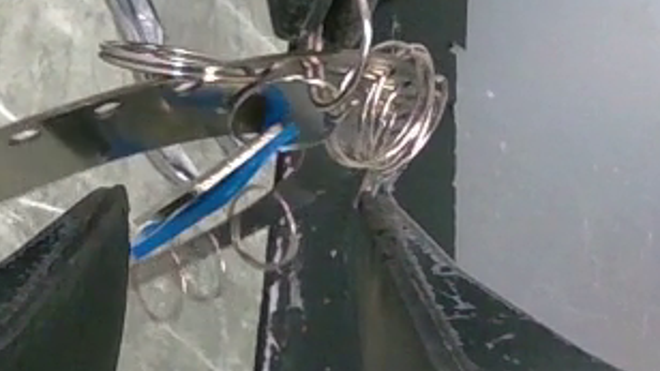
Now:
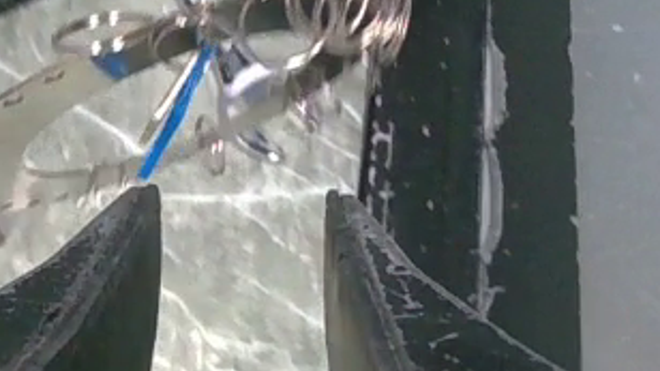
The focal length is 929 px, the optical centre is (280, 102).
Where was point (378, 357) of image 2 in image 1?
on the gripper
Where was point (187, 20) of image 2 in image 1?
moved
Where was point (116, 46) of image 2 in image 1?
moved
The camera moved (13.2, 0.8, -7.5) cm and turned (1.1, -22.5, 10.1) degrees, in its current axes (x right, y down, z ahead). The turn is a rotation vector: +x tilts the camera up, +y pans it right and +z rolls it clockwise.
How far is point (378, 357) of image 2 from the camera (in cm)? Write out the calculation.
Match in image 1: it moves with the camera, so can't triangulate
Depth ≈ 8.4 cm
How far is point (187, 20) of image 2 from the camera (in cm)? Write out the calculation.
Match in image 1: it moved, so can't triangulate
Depth ≈ 19.6 cm
